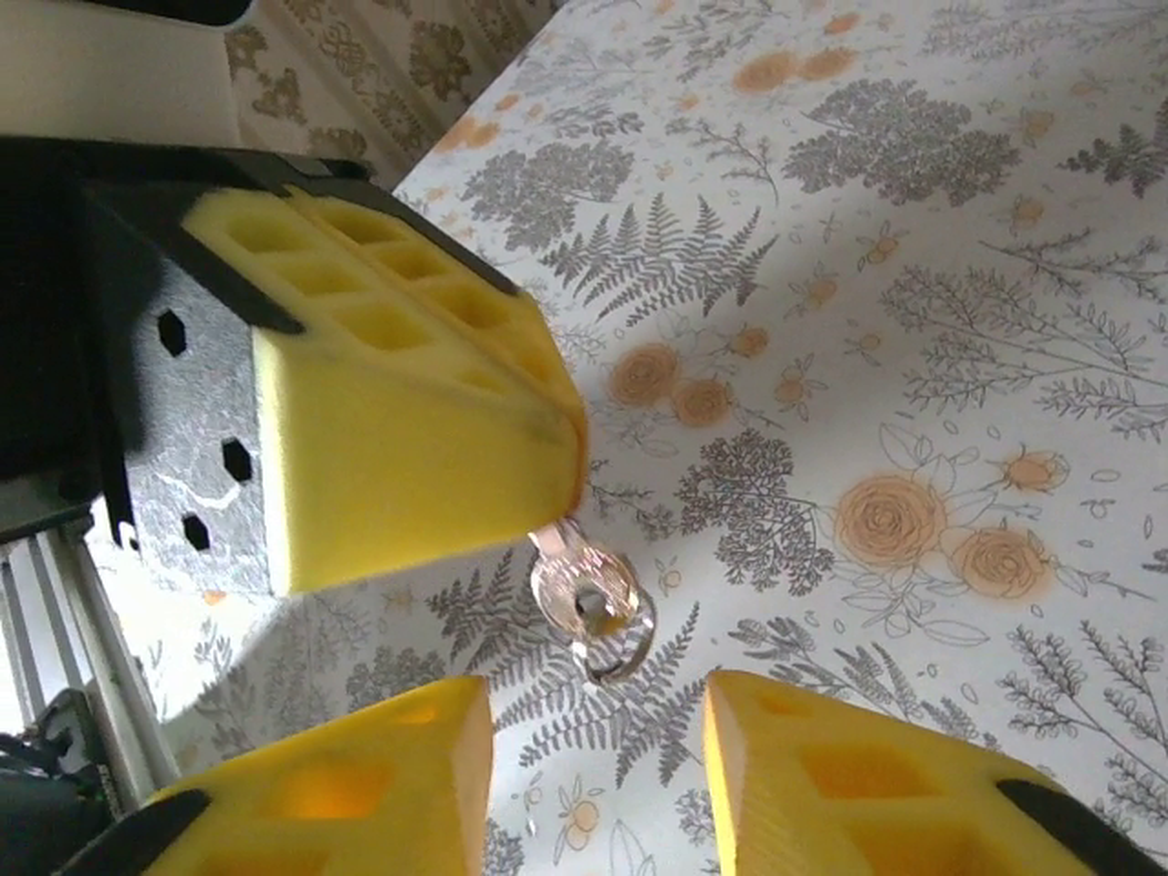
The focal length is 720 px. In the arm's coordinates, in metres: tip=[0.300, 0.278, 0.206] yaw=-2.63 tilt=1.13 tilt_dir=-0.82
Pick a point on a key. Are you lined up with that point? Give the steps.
Key: pixel (590, 597)
Going straight down, the gripper lands at: (852, 854)
Offset right in the image ~ -0.001 m
Offset up in the image ~ 0.015 m
Image right, in the arm's axes = (cos(yaw), sin(yaw)) = (cos(-2.63), sin(-2.63)) = (-0.872, -0.490)
Image up, in the arm's axes = (-sin(yaw), cos(yaw)) = (0.490, -0.872)
Move = offset right * image right + offset up * image up = -0.001 * (-0.872, -0.490) + 0.015 * (0.490, -0.872) = (0.008, -0.013) m
Goal = tip + move = (0.300, 0.278) + (0.008, -0.013) = (0.308, 0.265) m
Length of the move = sqrt(0.008**2 + (-0.013)**2) = 0.015 m
Lined up (within 0.02 m)? 0.015 < 0.02, so yes
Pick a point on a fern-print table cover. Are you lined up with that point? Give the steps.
Fern-print table cover: pixel (836, 247)
Going straight down, the gripper lands at: (852, 854)
Offset right in the image ~ 0.053 m (measured parallel to the ground, though from here the point appears left of the landing spot)
Offset up in the image ~ 0.266 m
Image right, in the arm's axes = (cos(yaw), sin(yaw)) = (cos(-2.63), sin(-2.63)) = (-0.872, -0.490)
Image up, in the arm's axes = (-sin(yaw), cos(yaw)) = (0.490, -0.872)
Move = offset right * image right + offset up * image up = 0.053 * (-0.872, -0.490) + 0.266 * (0.490, -0.872) = (0.084, -0.258) m
Goal = tip + move = (0.300, 0.278) + (0.084, -0.258) = (0.384, 0.020) m
Length of the move = sqrt(0.084**2 + (-0.258)**2) = 0.271 m
Lined up (within 0.02 m)? 0.271 >= 0.02, so no
